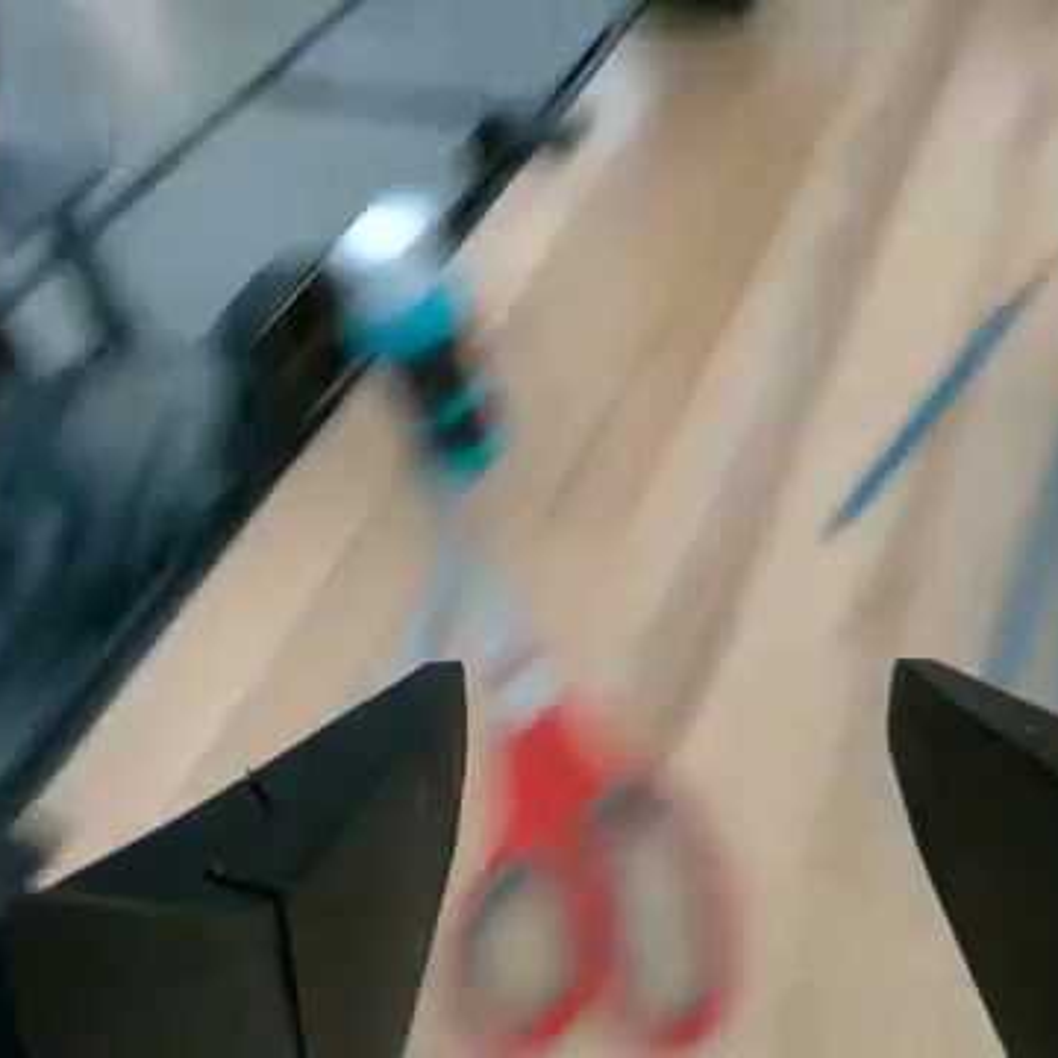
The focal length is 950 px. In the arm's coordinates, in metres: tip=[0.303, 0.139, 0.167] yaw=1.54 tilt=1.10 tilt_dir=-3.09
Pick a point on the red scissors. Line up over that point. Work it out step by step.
Red scissors: at (595, 912)
Going straight down, the gripper lands at: (734, 1053)
Error right in the picture ≈ -0.033 m
Error up in the picture ≈ 0.034 m
Picture right, in the arm's axes = (cos(yaw), sin(yaw)) = (cos(1.54), sin(1.54)) = (0.031, 1.000)
Picture up, in the arm's axes = (-sin(yaw), cos(yaw)) = (-1.000, 0.031)
Move = error right * picture right + error up * picture up = -0.033 * (0.031, 1.000) + 0.034 * (-1.000, 0.031) = (-0.035, -0.032) m
New position = tip + move = (0.303, 0.139) + (-0.035, -0.032) = (0.268, 0.107) m
Distance to move = sqrt((-0.035)^2 + (-0.032)^2) = 0.047 m
Lined up before moving (within 0.02 m)? 0.047 >= 0.02, so no
